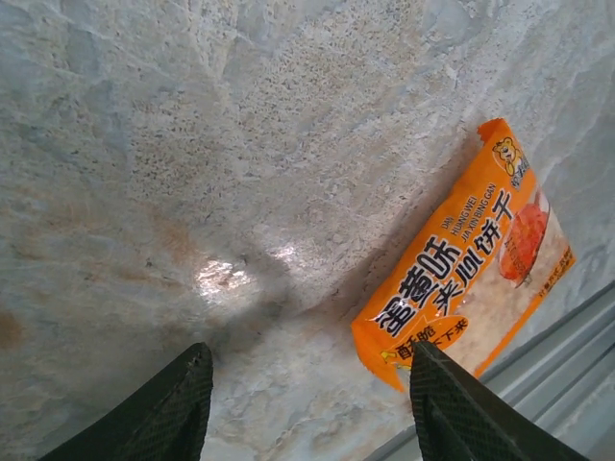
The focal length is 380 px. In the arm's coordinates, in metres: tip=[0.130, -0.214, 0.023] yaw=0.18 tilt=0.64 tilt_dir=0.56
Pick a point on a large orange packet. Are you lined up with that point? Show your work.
Large orange packet: pixel (487, 256)
Spot straight below the gripper: (277, 333)
Error right in the image: about 0.070 m
Error up in the image: about 0.016 m
Image right, in the arm's axes = (cos(yaw), sin(yaw)) = (cos(0.18), sin(0.18)) = (0.984, 0.179)
Image up, in the arm's axes = (-sin(yaw), cos(yaw)) = (-0.179, 0.984)
Move = error right * image right + error up * image up = 0.070 * (0.984, 0.179) + 0.016 * (-0.179, 0.984) = (0.066, 0.028) m
New position = tip + move = (0.130, -0.214) + (0.066, 0.028) = (0.196, -0.186) m
Distance to move = sqrt(0.066^2 + 0.028^2) = 0.072 m
Lined up (within 0.02 m)? 0.072 >= 0.02, so no
